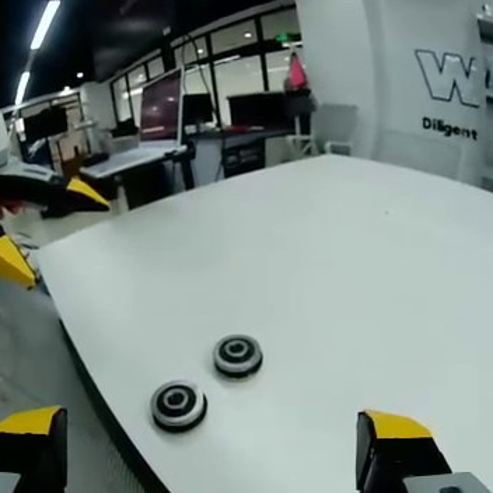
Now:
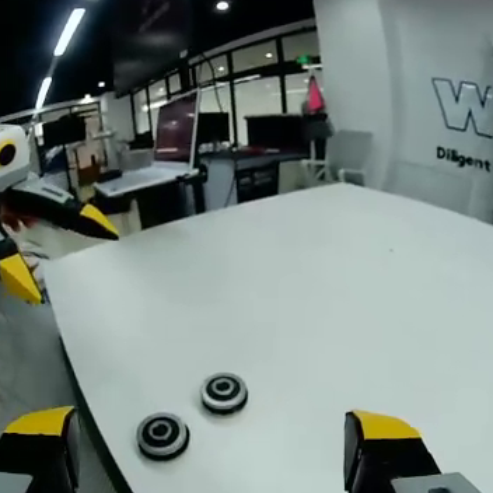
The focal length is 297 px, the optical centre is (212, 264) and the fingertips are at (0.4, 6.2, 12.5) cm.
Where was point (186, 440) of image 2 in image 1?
[204, 408]
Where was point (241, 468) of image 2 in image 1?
[263, 433]
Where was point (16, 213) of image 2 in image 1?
out of view
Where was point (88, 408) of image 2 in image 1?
[96, 386]
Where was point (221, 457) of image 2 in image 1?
[239, 424]
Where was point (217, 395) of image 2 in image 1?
[231, 358]
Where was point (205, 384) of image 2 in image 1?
[217, 347]
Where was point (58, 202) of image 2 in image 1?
[42, 180]
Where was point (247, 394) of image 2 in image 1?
[261, 355]
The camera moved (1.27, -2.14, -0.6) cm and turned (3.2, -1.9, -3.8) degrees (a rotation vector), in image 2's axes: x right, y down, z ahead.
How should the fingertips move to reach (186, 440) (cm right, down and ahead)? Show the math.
Same point in image 1: (204, 408)
Lens distortion: too large to triangulate
Depth ≈ 21.1 cm
Right of the camera ≈ -2.1 cm
Down from the camera ≈ 14.3 cm
Offset = (right, down, depth) − fingertips = (-2.1, 14.3, 21.1) − (0.4, 6.2, 12.5) = (-2.5, 8.1, 8.6) cm
If I closed now, would that point be between the fingertips? no
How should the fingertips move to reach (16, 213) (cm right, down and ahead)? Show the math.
Same point in image 1: out of view, so can't triangulate
Depth ≈ 24.5 cm
Right of the camera ≈ -19.5 cm
Down from the camera ≈ -5.1 cm
Offset = (right, down, depth) − fingertips = (-19.5, -5.1, 24.5) − (0.4, 6.2, 12.5) = (-19.9, -11.3, 12.0) cm
If I closed now, would that point be between the fingertips? no
